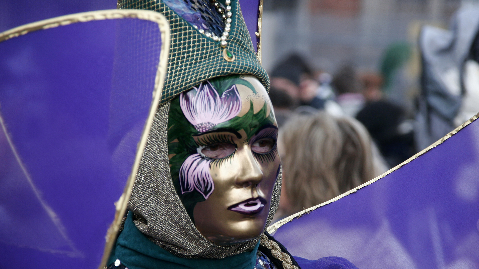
what depth is the teal fabric neck piece at (178, 266) at
A) 123.5 cm
B) 64.9 cm
C) 18.0 cm
D) 34.2 cm
A
In this image, is the venetian carnival mask at (224, 155) over 57 cm away from the camera?
A) No
B) Yes
B
Which is closer: the point at (234, 203), the point at (84, 222)?
A) the point at (234, 203)
B) the point at (84, 222)
B
